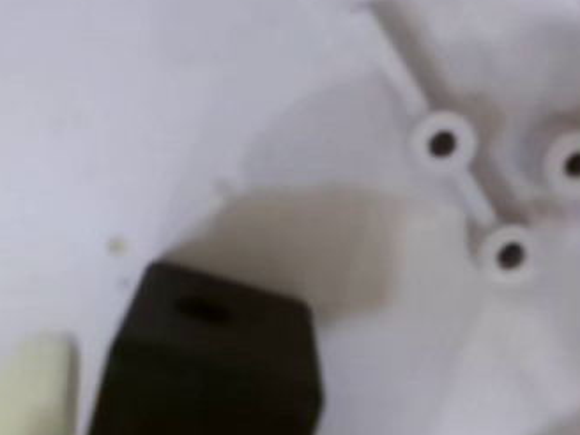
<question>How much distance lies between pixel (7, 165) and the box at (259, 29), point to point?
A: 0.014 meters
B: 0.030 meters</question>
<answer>B</answer>
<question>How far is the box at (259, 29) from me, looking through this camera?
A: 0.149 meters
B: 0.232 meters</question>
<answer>A</answer>
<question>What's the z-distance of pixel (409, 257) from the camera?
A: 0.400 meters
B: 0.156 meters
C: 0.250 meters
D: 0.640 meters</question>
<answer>B</answer>
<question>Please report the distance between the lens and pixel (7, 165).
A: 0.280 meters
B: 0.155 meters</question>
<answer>B</answer>
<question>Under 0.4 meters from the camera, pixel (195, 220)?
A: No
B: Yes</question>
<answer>B</answer>
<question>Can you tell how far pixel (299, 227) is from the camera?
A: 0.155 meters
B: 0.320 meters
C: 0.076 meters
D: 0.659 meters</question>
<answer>A</answer>
